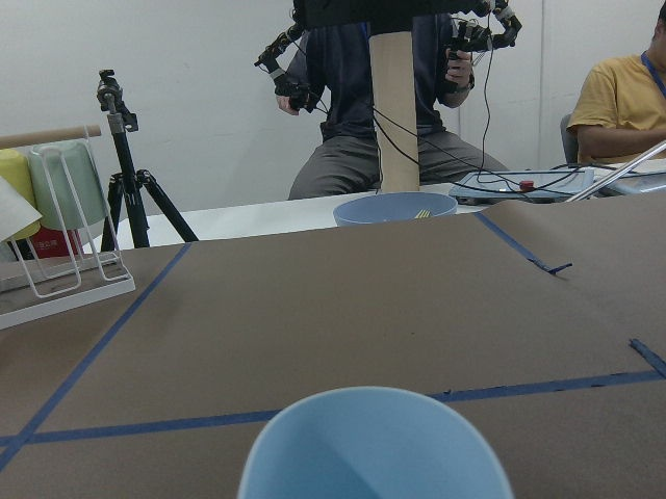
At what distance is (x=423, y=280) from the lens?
468 millimetres

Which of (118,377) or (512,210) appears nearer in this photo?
(118,377)

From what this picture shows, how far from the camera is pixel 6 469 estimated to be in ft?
0.904

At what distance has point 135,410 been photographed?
12.49 inches

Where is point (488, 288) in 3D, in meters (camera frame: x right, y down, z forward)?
(0.139, 0.032, 0.434)

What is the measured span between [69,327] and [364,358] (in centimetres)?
28.9

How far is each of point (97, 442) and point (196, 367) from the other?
85 millimetres

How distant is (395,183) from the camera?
4.075 feet

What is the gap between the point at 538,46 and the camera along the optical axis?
2.390 m

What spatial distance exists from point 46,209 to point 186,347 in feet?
0.822

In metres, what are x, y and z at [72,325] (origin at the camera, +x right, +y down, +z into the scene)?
(-0.246, 0.070, 0.456)

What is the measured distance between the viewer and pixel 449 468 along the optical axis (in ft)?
0.610

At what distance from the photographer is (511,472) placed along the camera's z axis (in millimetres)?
235

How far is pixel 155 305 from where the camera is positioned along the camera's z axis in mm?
481

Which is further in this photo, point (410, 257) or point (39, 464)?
point (410, 257)

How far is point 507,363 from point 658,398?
0.278ft

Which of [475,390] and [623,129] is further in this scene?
[623,129]
